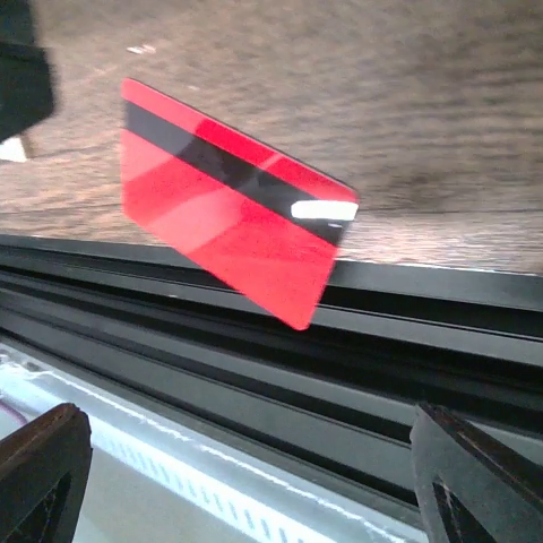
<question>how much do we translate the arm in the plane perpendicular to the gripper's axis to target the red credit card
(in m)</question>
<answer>right 0.003; up 0.028</answer>
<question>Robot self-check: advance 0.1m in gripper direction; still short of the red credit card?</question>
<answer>No</answer>
